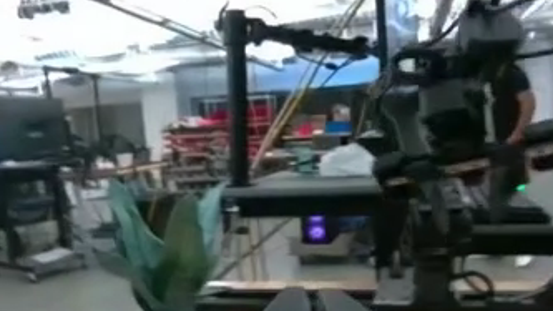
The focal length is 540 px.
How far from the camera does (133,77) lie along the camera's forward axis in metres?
4.741

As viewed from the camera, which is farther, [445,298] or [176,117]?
[176,117]

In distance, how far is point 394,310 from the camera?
29.03 inches

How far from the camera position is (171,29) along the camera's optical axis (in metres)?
4.690

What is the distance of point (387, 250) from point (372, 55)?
0.520 m

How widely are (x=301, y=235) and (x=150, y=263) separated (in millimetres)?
2991

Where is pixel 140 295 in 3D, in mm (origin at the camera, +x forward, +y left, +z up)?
(537, 140, -143)

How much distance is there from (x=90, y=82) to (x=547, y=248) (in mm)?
4381

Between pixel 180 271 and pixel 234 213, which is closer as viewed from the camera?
pixel 180 271

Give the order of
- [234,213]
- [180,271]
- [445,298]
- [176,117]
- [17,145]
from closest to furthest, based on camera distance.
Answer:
[180,271]
[445,298]
[234,213]
[17,145]
[176,117]

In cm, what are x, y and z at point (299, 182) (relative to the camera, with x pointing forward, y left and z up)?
(121.4, -5.1, -6.2)

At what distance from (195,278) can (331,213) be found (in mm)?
645

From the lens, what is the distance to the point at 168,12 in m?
4.712

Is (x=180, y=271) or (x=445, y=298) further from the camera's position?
(x=445, y=298)

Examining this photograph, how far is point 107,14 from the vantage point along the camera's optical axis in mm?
4639

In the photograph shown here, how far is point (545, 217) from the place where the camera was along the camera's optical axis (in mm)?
995

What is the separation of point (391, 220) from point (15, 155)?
3550 millimetres

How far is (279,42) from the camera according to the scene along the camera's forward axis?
124.1cm

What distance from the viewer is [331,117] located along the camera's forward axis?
435.0 centimetres

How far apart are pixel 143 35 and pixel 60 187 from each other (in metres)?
1.530

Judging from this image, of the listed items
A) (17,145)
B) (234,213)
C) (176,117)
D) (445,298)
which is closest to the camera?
(445,298)

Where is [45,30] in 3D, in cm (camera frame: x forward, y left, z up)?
(461.6, 195.0, 104.2)

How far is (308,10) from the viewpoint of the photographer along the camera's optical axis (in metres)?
4.550
